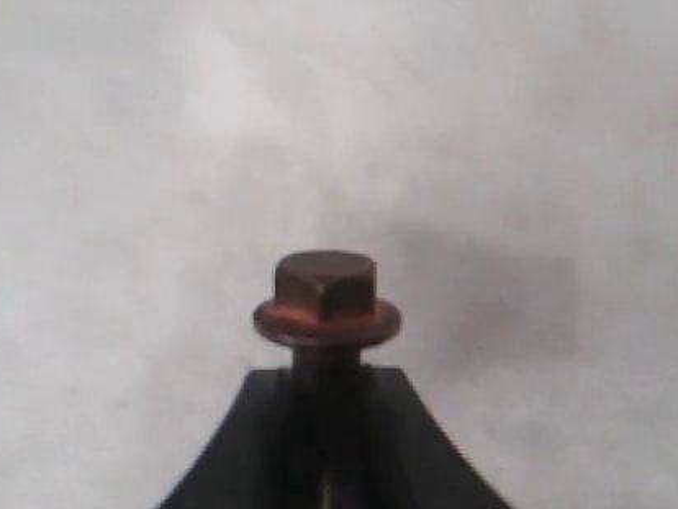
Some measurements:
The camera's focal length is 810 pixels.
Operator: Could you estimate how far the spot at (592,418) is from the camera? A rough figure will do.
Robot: Its depth is about 18 centimeters.
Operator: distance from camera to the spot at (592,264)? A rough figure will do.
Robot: It's about 18 centimeters away.
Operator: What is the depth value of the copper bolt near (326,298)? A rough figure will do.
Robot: Depth: 10 centimeters.
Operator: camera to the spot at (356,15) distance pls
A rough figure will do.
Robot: That's 17 centimeters.
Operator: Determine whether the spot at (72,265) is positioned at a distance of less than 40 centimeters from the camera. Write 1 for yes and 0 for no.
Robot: 1
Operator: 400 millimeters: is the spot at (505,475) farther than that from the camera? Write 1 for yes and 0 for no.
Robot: 0
